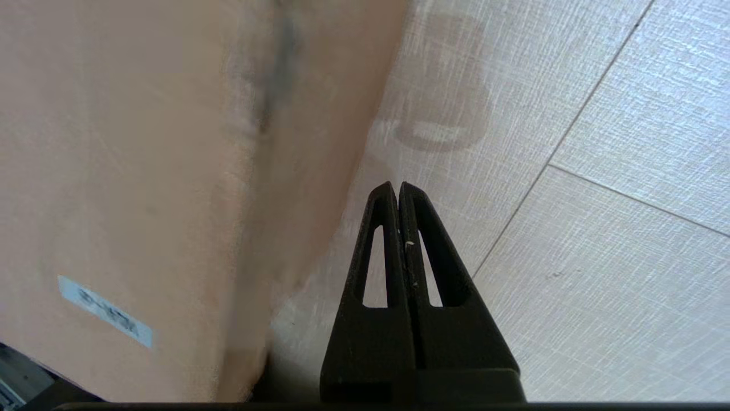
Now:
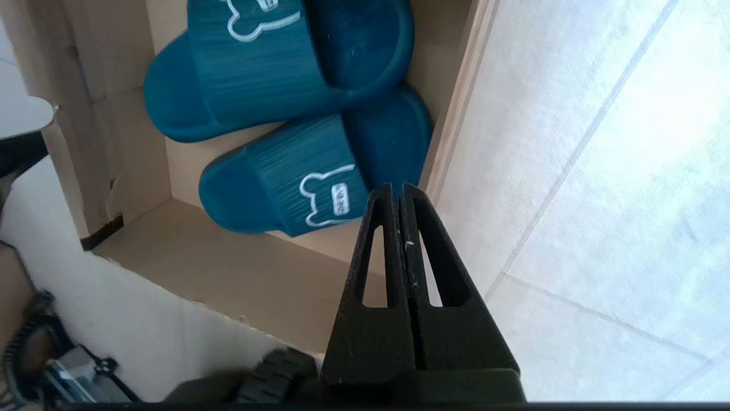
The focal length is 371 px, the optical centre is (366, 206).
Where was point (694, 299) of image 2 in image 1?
out of view
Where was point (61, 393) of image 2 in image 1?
out of view
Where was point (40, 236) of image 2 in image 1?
out of view
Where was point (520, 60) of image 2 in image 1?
out of view
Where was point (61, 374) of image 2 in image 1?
out of view
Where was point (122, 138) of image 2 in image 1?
out of view
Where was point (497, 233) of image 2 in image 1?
[547, 76]
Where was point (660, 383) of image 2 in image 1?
out of view
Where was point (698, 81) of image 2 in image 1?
out of view
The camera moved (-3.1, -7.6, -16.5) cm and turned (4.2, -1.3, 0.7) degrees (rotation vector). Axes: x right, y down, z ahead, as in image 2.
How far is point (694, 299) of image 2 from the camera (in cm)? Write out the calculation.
Match in image 1: out of view, so can't triangulate
Estimated depth ≈ 31.0 cm
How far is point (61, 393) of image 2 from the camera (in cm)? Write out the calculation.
Match in image 1: out of view, so can't triangulate
Estimated depth ≈ 83.4 cm
